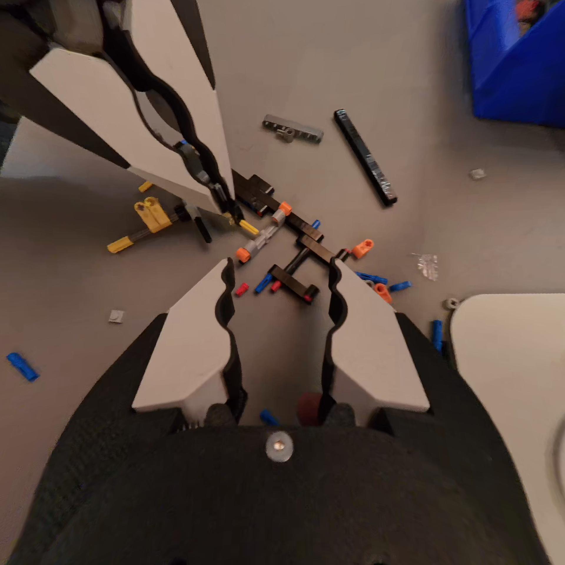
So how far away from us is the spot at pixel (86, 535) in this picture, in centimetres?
about 3.8 centimetres
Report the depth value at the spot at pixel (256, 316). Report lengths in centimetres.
about 16.9 centimetres
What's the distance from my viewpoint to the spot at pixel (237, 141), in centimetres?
about 21.2 centimetres
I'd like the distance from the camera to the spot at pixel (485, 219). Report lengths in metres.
about 0.189 metres
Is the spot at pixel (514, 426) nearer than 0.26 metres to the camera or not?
yes
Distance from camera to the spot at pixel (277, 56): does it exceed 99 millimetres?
yes
